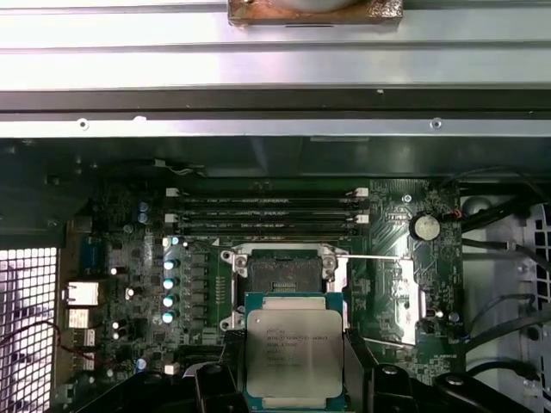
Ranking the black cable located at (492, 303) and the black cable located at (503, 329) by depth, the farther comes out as the black cable located at (492, 303).
